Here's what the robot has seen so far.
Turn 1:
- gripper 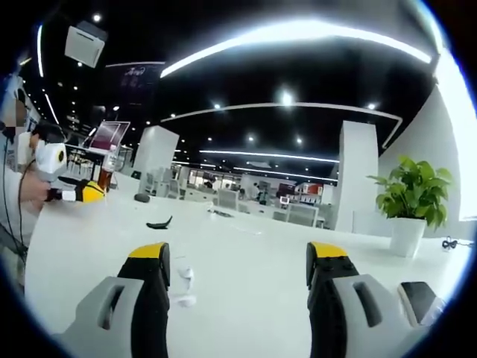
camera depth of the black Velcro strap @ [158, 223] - 36.9 cm
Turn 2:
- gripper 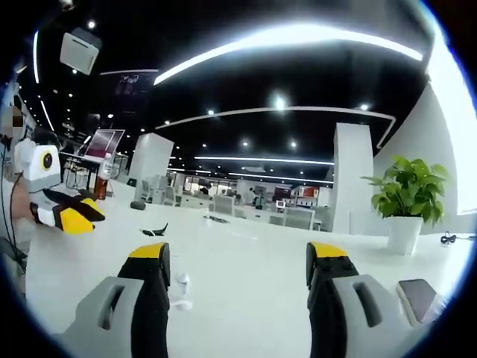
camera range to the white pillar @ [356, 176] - 199.7 cm
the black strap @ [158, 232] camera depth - 36.0 cm
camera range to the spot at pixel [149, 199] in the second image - 389.1 cm
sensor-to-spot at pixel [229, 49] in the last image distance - 149.6 cm
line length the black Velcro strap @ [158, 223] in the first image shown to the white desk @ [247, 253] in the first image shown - 24.2 cm
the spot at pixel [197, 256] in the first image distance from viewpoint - 27.4 cm
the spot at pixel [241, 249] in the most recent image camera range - 41.0 cm
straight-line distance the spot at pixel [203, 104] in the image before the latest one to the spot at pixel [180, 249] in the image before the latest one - 379.3 cm
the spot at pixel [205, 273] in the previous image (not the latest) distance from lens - 22.0 cm
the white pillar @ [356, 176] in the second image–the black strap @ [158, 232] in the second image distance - 269.5 cm
